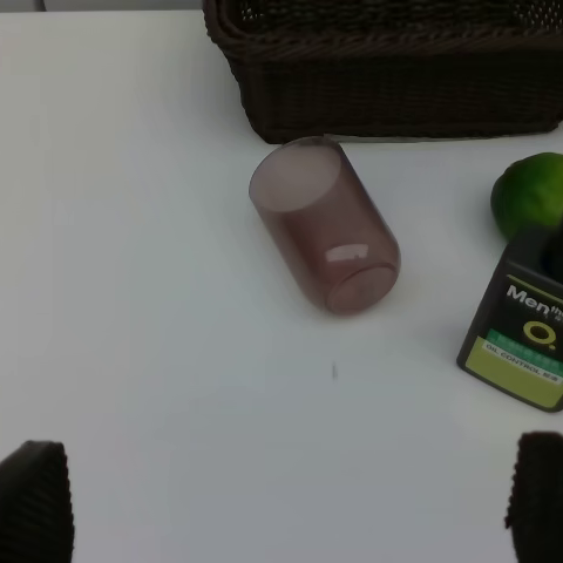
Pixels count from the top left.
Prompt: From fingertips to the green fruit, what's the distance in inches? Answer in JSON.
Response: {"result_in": 14.5}

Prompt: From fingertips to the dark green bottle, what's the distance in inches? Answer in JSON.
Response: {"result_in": 10.4}

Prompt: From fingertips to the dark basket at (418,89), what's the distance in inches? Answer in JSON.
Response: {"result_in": 16.1}

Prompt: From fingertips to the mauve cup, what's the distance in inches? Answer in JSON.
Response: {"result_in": 11.5}

